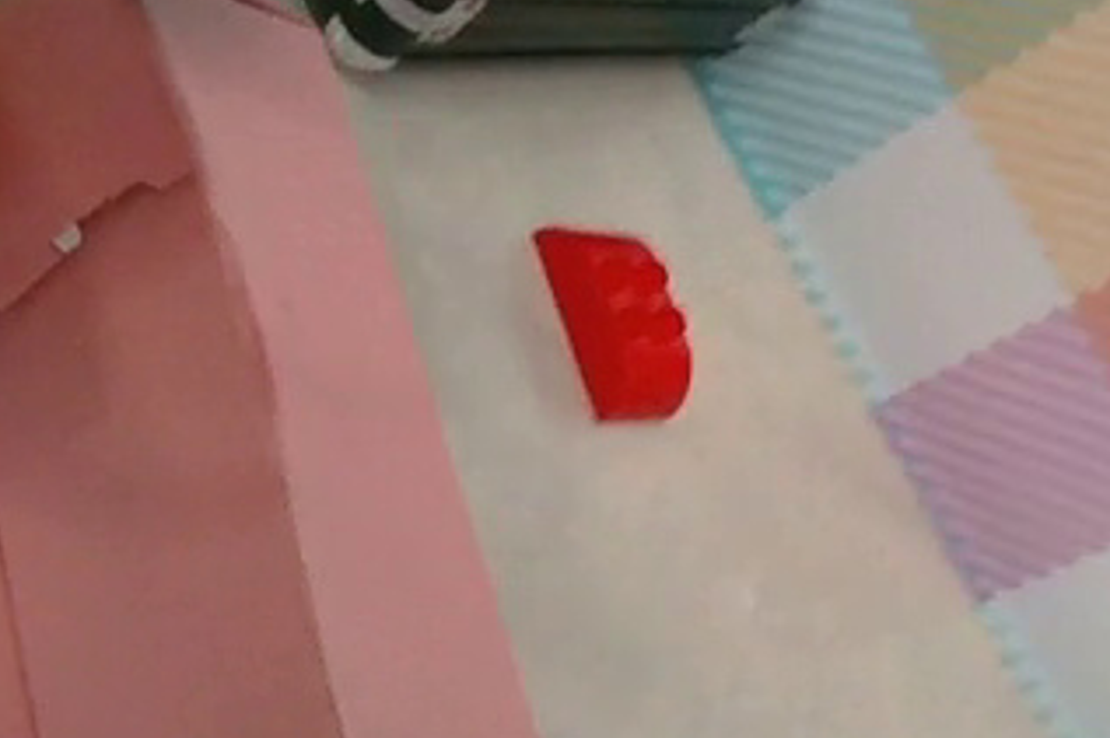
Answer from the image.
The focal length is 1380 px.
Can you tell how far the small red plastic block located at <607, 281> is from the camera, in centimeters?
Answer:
About 41.3 centimeters.
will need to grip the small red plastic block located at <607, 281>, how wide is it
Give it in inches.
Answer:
About 1.3 inches.
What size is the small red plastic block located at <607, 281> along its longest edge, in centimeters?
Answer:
About 5.8 centimeters.
